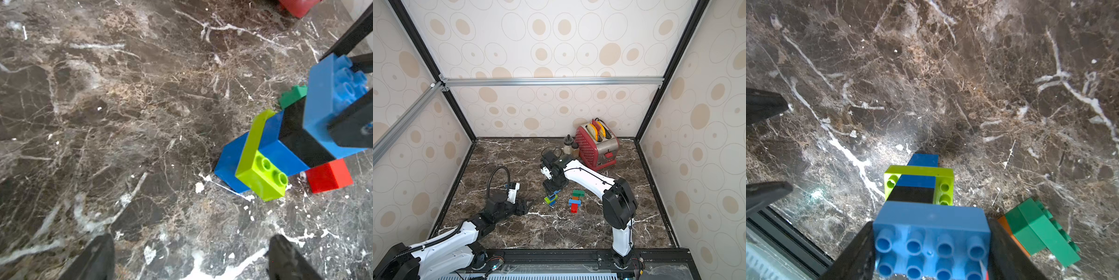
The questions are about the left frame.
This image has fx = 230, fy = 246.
**Question:** what's the forward distance to the lime green brick @ (261, 176) from the fingertips along the gripper's axis
**Answer:** 6.3 cm

**Question:** If the gripper were to line up with the red brick @ (328, 176), would it shift left or right?
**Answer:** Right

**Question:** Please report the left/right offset of the lime green brick @ (261, 176) from the gripper.
**Answer:** Right: 5.1 cm

**Question:** The red brick @ (328, 176) — how far ahead of the fingertips along the approach axis?
**Answer:** 13.5 cm

